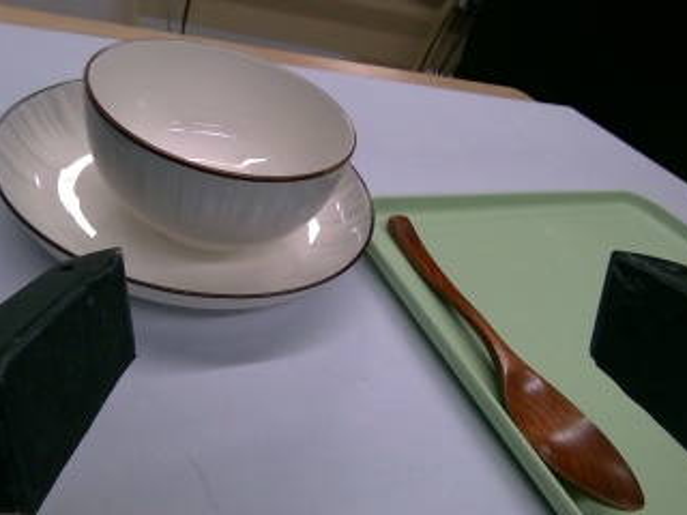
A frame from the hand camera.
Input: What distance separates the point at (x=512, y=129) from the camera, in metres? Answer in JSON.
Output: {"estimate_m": 0.557}
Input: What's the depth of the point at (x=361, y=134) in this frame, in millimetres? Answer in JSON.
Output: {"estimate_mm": 401}
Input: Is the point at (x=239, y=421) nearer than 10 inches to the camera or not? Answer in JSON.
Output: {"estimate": true}
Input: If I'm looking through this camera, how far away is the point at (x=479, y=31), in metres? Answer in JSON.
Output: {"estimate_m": 1.574}
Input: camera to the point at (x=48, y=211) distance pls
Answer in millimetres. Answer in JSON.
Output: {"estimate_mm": 195}
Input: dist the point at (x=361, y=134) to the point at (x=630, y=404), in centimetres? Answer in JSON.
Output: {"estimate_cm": 27.1}
